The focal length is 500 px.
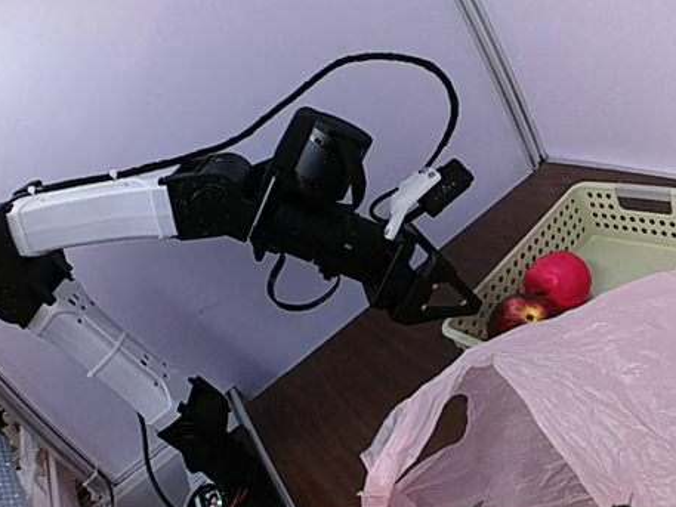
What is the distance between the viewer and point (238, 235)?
1.374 ft

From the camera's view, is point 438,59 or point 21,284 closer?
point 21,284

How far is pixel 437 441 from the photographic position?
0.501 metres

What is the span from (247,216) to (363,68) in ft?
1.560

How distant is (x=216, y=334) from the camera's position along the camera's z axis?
0.758 m

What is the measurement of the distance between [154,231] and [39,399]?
0.470 m

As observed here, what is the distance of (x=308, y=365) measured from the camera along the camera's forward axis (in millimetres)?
751

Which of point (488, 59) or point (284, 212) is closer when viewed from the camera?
point (284, 212)

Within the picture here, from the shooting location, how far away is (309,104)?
0.760 metres

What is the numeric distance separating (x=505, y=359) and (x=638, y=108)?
23.87 inches

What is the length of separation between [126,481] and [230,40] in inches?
28.24

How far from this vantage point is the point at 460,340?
1.644 feet

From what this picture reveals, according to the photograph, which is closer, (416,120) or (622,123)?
(622,123)

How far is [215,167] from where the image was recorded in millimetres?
413

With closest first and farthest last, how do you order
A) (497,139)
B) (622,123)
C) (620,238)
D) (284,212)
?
(284,212), (620,238), (622,123), (497,139)

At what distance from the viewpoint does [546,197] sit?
2.596 ft

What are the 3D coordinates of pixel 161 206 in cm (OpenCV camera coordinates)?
(-15.0, -4.1, 40.9)

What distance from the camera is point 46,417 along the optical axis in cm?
67.8

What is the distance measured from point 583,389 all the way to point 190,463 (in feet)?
1.544

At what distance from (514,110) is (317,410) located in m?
0.664

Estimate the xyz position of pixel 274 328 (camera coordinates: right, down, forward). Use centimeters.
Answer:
(-10.2, 11.9, 78.9)

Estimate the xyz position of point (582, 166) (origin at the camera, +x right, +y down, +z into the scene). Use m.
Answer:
(0.430, -0.160, 0.810)

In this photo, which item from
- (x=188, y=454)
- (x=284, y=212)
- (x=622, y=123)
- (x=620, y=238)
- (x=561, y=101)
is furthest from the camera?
(x=561, y=101)
